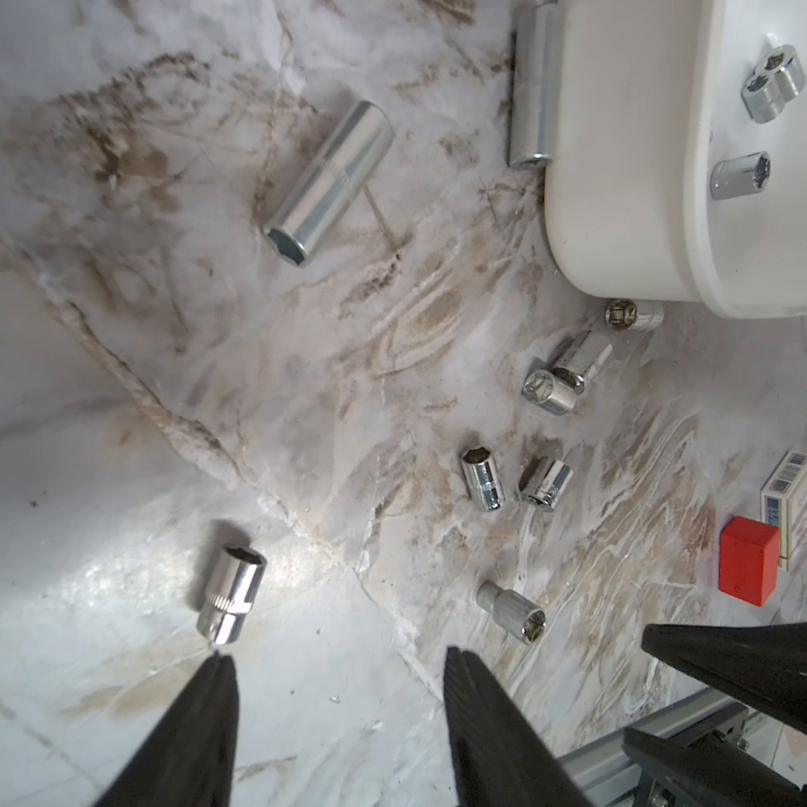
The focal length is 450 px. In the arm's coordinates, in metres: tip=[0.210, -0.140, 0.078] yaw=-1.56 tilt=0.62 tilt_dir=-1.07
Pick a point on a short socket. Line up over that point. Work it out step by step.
Short socket: pixel (231, 593)
Spot straight below the gripper: (250, 565)
Gap right in the picture ≈ -0.006 m
Gap up in the picture ≈ -0.007 m
Picture right, in the arm's axes = (cos(yaw), sin(yaw)) = (cos(-1.56), sin(-1.56)) = (0.011, -1.000)
Picture up, in the arm's axes = (-sin(yaw), cos(yaw)) = (1.000, 0.011)
Move = gap right · picture right + gap up · picture up = -0.006 · (0.011, -1.000) + (-0.007) · (1.000, 0.011) = (-0.007, 0.006) m
Target = tip + move = (0.210, -0.140) + (-0.007, 0.006) = (0.203, -0.134) m
Distance to move = √((-0.007)² + 0.006²) = 0.009 m
Lined up before moving (within 0.02 m)? 0.009 < 0.02, so yes
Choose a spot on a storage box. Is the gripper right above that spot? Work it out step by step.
Storage box: pixel (628, 210)
Spot straight below the gripper: (250, 565)
Gap right in the picture ≈ 0.131 m
Gap up in the picture ≈ 0.105 m
Picture right, in the arm's axes = (cos(yaw), sin(yaw)) = (cos(-1.56), sin(-1.56)) = (0.011, -1.000)
Picture up, in the arm's axes = (-sin(yaw), cos(yaw)) = (1.000, 0.011)
Move = gap right · picture right + gap up · picture up = 0.131 · (0.011, -1.000) + 0.105 · (1.000, 0.011) = (0.106, -0.130) m
Target = tip + move = (0.210, -0.140) + (0.106, -0.130) = (0.316, -0.270) m
Distance to move = √(0.106² + (-0.130)²) = 0.168 m
Lined up (within 0.02 m)? 0.168 ≥ 0.02, so no
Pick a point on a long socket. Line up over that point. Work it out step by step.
Long socket: pixel (534, 92)
Spot straight below the gripper: (250, 565)
Gap right in the picture ≈ 0.117 m
Gap up in the picture ≈ 0.148 m
Picture right, in the arm's axes = (cos(yaw), sin(yaw)) = (cos(-1.56), sin(-1.56)) = (0.011, -1.000)
Picture up, in the arm's axes = (-sin(yaw), cos(yaw)) = (1.000, 0.011)
Move = gap right · picture right + gap up · picture up = 0.117 · (0.011, -1.000) + 0.148 · (1.000, 0.011) = (0.149, -0.115) m
Target = tip + move = (0.210, -0.140) + (0.149, -0.115) = (0.359, -0.255) m
Distance to move = √(0.149² + (-0.115)²) = 0.188 m
Lined up before moving (within 0.02 m)? 0.188 ≥ 0.02, so no
